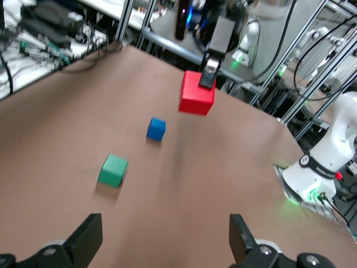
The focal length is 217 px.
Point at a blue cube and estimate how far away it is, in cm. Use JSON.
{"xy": [157, 129], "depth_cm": 68.9}
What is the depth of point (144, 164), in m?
0.606
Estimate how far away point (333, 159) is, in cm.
75.3
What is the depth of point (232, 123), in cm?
110.5
